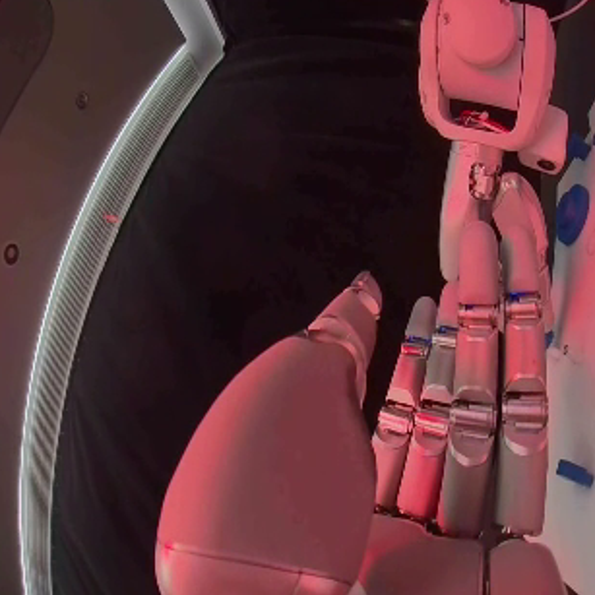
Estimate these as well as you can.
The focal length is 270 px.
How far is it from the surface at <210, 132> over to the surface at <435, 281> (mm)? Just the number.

1105

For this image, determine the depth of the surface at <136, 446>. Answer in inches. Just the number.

33

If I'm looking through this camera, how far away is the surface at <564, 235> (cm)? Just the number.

19

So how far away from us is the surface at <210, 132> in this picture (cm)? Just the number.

115

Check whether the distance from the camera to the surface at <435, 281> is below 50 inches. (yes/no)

yes

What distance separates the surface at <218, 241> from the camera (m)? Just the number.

0.92

